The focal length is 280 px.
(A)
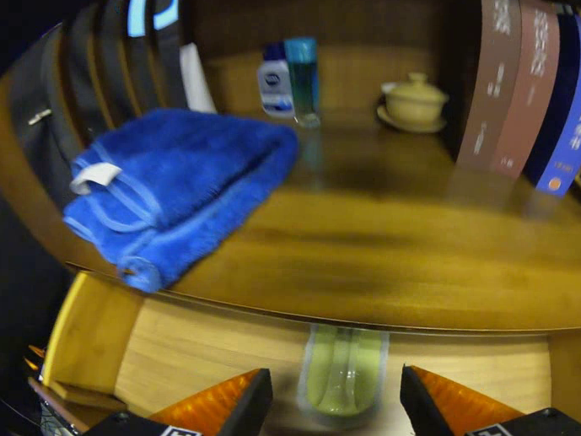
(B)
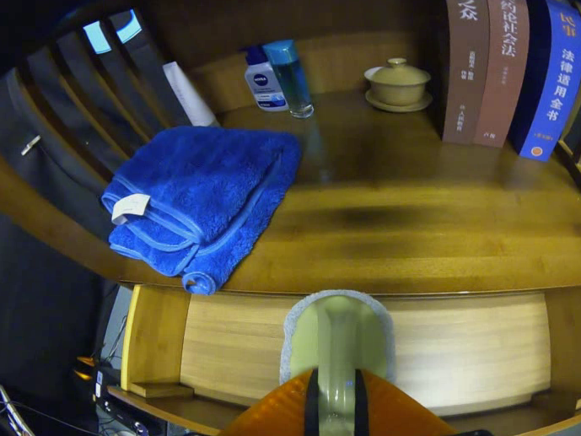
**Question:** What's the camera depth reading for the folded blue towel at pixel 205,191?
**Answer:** 0.235 m

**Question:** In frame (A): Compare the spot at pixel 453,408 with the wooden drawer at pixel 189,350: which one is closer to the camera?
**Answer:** The spot at pixel 453,408

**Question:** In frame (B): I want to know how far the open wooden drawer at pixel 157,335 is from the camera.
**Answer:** 0.288 m

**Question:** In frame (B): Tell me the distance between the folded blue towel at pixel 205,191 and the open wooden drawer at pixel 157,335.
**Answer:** 0.216 m

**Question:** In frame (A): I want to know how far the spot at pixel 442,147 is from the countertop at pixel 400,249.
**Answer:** 0.184 m

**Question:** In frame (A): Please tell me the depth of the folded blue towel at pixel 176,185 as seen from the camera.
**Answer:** 0.173 m

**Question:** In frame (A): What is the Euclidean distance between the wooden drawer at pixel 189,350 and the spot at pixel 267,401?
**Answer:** 0.152 m

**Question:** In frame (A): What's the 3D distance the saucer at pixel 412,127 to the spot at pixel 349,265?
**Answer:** 0.221 m

